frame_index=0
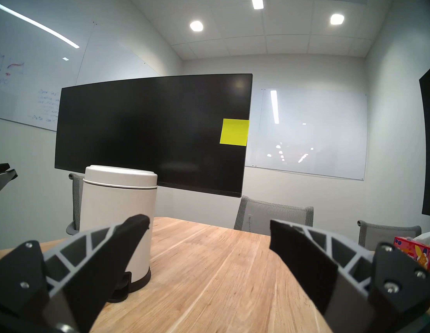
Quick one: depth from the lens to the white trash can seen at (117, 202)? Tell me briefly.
Approximately 0.36 meters.

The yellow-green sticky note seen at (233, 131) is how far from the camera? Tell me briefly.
Roughly 0.54 meters.

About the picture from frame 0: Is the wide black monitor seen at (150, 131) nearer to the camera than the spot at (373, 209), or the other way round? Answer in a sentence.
Pretty sure it's the wide black monitor seen at (150, 131).

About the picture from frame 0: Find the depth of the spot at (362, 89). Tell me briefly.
Roughly 2.41 meters from the viewpoint.

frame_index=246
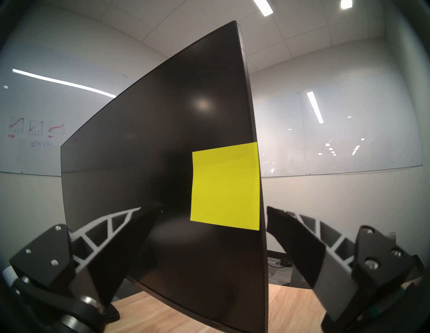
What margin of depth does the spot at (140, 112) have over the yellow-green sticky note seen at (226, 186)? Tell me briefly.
About 0.08 meters further away.

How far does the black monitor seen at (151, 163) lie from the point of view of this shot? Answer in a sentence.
It's about 0.23 meters away.

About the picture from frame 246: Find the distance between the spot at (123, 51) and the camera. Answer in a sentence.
The depth is 1.81 meters.

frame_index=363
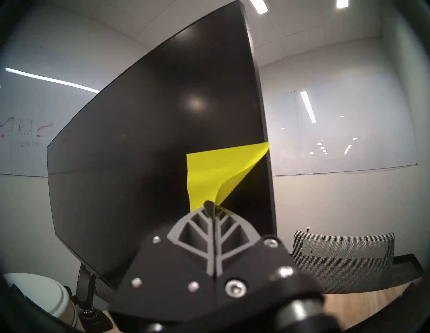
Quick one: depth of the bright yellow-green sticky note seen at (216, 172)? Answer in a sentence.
It's roughly 0.13 meters from the lens.

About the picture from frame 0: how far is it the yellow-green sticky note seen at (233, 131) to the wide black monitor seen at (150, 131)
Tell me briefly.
Roughly 0.27 meters in a straight line.

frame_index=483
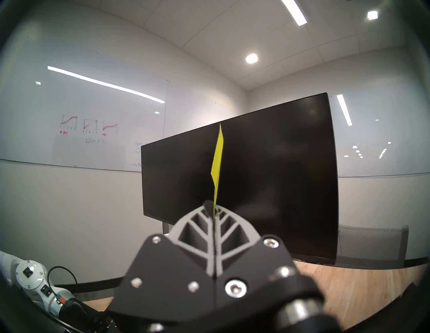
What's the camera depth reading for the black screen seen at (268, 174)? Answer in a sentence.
I'd estimate 0.39 meters.

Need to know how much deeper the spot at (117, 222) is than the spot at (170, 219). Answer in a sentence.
Depth difference is 0.92 meters.

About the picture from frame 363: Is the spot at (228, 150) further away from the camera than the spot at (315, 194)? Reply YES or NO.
NO

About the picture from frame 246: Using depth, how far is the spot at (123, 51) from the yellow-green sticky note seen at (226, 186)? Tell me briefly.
About 2.45 meters, straight-line.

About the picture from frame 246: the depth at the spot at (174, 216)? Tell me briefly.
Roughly 0.20 meters.

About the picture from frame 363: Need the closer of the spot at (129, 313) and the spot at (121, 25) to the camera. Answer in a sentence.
It looks like the spot at (129, 313) is nearer.

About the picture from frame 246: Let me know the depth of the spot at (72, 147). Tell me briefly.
Maybe 0.47 meters.

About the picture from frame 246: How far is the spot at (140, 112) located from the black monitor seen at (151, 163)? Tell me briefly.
Looks like 0.08 meters.

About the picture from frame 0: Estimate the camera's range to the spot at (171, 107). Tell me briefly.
Close to 0.59 meters.

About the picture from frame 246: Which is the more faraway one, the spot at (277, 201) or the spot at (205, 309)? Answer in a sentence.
It would be the spot at (277, 201).

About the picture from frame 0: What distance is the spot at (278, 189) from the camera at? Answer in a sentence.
It's about 2.71 meters away.

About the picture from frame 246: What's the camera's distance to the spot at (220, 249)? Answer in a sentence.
That's 0.16 meters.

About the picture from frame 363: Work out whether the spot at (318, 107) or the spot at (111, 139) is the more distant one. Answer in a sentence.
That would be the spot at (318, 107).

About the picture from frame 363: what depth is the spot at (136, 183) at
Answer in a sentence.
The spot at (136, 183) sits about 0.19 meters away.

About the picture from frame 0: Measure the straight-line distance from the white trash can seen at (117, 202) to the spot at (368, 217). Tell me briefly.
approx 2.75 meters

